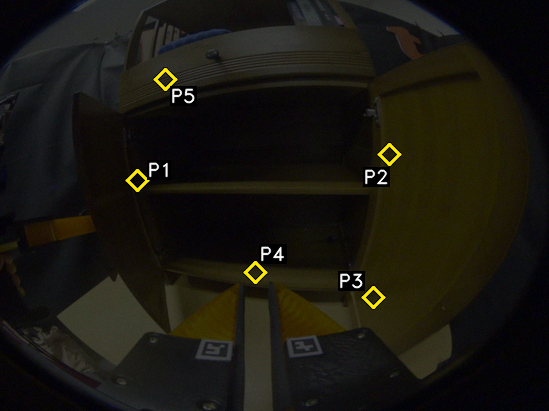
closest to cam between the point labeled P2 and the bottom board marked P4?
point labeled P2
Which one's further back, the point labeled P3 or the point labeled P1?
point labeled P1
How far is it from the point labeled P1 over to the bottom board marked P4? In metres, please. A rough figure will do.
0.39
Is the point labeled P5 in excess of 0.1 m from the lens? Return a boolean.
true
